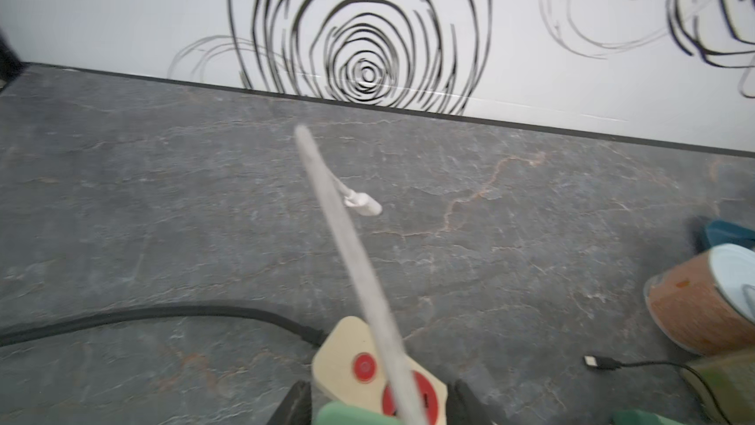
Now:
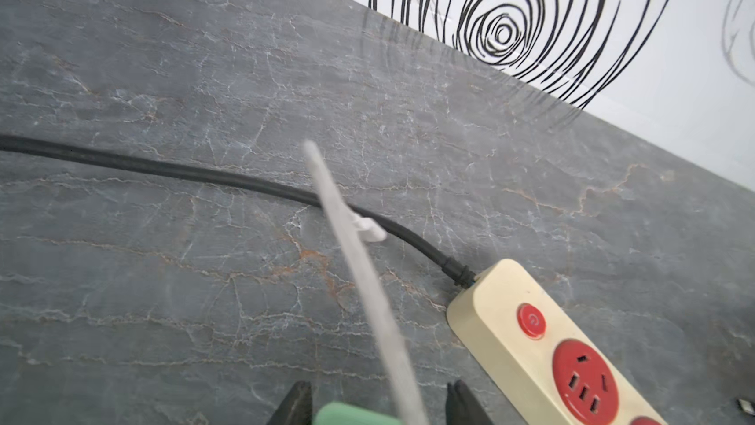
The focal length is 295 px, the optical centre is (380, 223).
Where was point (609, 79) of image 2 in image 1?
[473, 83]
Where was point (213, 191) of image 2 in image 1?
[102, 332]
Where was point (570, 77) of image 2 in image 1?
[440, 91]
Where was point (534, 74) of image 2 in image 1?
[409, 97]
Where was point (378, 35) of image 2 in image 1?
[248, 119]
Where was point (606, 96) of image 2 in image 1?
[477, 98]
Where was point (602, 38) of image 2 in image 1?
[452, 55]
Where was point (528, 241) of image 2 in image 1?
[392, 275]
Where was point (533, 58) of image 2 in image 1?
[401, 86]
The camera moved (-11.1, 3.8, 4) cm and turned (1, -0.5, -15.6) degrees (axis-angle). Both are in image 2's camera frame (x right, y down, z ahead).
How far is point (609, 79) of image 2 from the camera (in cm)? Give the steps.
Match in image 1: (473, 83)
Lens distortion: small, but non-square pixels can throw off triangulation
Estimated depth ≈ 36.7 cm
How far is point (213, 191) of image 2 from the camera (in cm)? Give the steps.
Match in image 1: (102, 332)
Lens distortion: small
Corrected for the turn = (102, 332) rotated by (-1, 0.5, 15.6) degrees = (86, 259)
Disparity in x = 86 − 213 = -127 px
Pixels from centre = 86 − 380 = -294 px
Depth = (focal length × move right − pixels from centre × move ahead) ÷ disparity = (295 × (-11.1) − (-294) × 4) ÷ (-127) = (-3274.5 − (-1176)) ÷ (-127) = -2098.5 ÷ (-127) = 16.5 cm
